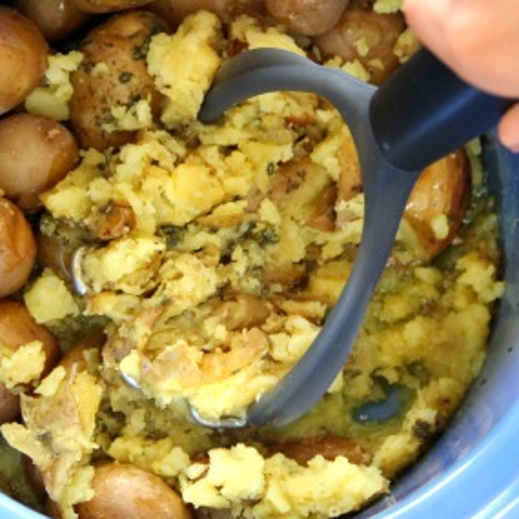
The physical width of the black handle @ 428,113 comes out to 27 mm.
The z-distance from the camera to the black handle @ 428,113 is 455 mm.
